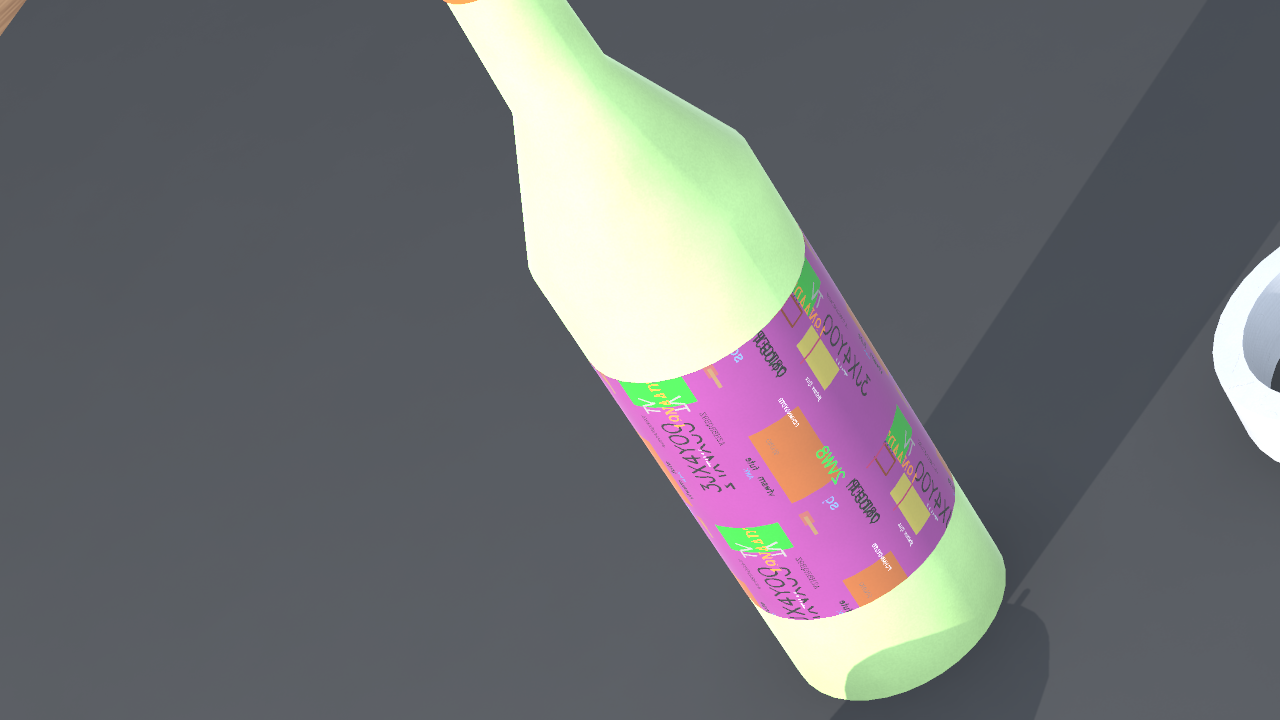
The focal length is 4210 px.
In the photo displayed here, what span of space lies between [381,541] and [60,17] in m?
0.488

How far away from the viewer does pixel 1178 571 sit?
4.335 feet

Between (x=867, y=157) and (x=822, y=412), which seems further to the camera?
(x=867, y=157)

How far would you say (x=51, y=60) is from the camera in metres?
1.904

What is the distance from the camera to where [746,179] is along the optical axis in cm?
124.6

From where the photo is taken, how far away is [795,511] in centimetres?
129.2

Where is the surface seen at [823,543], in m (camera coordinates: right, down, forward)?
(0.057, 0.057, 1.300)

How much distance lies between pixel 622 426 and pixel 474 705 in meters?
0.129

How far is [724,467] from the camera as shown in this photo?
128.1cm

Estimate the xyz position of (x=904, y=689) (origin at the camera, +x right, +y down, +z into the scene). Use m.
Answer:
(0.084, 0.105, 1.341)

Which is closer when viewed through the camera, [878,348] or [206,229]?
[878,348]

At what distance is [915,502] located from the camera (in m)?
1.312

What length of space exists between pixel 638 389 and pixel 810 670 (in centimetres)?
13.5

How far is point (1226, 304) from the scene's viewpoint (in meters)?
1.401

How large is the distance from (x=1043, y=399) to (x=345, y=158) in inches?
16.43

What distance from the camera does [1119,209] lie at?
1464 millimetres

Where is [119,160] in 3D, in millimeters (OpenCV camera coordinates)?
(-224, -86, 1812)

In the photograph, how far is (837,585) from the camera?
51.63 inches

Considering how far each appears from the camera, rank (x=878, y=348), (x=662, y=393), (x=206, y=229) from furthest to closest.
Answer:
(x=206, y=229)
(x=878, y=348)
(x=662, y=393)

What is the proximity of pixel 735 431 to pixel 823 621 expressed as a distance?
86mm

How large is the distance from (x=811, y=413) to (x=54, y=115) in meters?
0.680

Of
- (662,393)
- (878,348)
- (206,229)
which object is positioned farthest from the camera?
(206,229)
